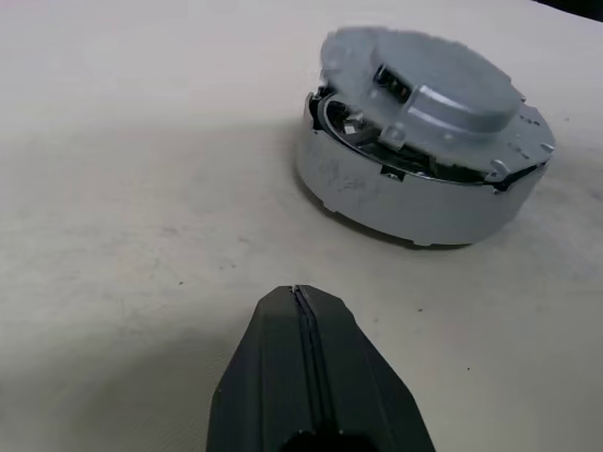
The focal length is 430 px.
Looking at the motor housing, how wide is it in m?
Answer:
0.08m
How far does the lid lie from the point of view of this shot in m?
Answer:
0.13m
